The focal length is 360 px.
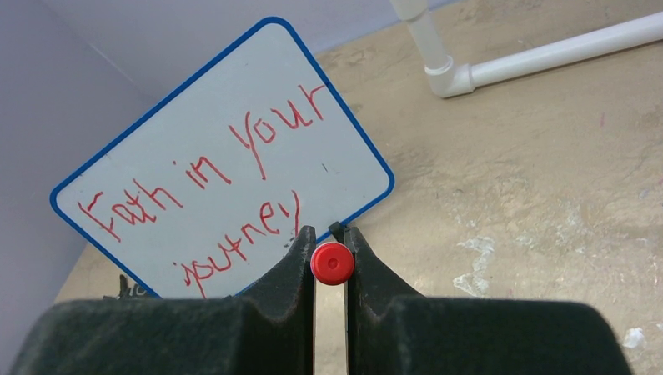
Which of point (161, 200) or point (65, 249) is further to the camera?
point (65, 249)

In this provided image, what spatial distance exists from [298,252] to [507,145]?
332 mm

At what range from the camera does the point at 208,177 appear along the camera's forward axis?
1.193ft

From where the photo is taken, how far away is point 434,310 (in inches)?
1.46

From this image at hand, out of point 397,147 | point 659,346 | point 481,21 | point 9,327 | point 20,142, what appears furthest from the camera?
point 20,142

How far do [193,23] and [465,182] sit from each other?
643mm

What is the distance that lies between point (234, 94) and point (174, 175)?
10.1cm

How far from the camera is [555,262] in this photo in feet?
0.952

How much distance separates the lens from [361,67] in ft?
1.937

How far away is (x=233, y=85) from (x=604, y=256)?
1.125 feet

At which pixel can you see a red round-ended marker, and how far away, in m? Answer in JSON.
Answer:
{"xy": [332, 264], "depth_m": 0.087}

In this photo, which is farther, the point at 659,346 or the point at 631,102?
the point at 631,102

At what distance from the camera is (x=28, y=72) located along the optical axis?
2.355 feet

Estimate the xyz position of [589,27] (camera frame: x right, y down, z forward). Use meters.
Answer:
(0.292, -0.181, 0.406)

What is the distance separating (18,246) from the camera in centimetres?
65.5

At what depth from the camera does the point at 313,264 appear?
8.7 centimetres

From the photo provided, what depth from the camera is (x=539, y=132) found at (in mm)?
364

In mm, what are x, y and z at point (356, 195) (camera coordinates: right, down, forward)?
(27, 9, 385)
